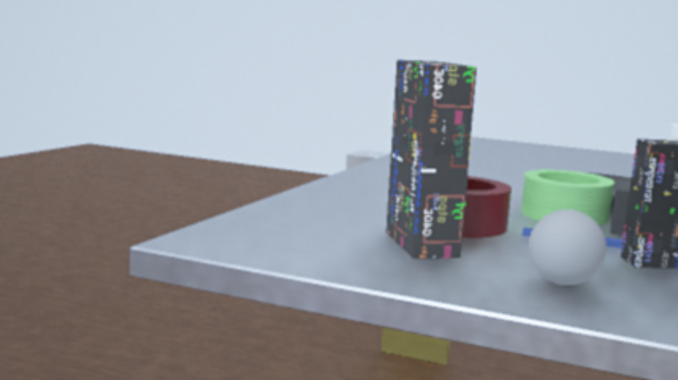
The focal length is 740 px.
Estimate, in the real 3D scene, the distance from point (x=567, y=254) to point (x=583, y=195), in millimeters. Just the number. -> 264
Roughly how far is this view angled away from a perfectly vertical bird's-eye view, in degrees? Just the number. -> 78
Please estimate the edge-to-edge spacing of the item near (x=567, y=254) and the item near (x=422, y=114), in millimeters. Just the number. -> 71
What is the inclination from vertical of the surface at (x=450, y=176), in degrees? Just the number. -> 0
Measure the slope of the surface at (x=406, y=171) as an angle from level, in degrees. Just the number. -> 90
